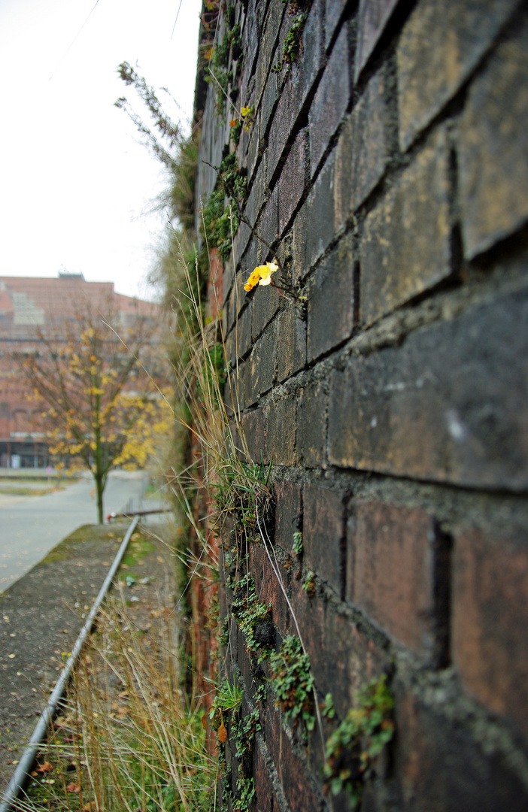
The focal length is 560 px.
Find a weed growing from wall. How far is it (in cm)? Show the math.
Pixel: (293, 683)
Edge pixels: (285, 637), (307, 729)
Size in pixels = sqrt((307 - 285)^2 + (729 - 637)^2) = 95 px
True size ≈ 6.8 cm
Distance = focal length * true size / size in pixels = 560 * 6.8 / 95 = 40.1 cm
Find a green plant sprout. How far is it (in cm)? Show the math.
Pixel: (359, 741)
Edge pixels: (337, 793), (384, 677)
Size in pixels = sqrt((384 - 337)^2 + (793 - 677)^2) = 125 px
True size ≈ 6.5 cm
Distance = focal length * true size / size in pixels = 560 * 6.5 / 125 = 29.1 cm
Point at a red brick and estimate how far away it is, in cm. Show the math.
Pixel: (407, 235)
Edge pixels: (371, 323), (443, 131)
Size in pixels = sqrt((443 - 371)^2 + (323 - 131)^2) = 205 px
True size ≈ 9.8 cm
Distance = focal length * true size / size in pixels = 560 * 9.8 / 205 = 26.8 cm
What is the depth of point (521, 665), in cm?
20.0
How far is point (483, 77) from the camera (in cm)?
21.7
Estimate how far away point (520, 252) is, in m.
0.209
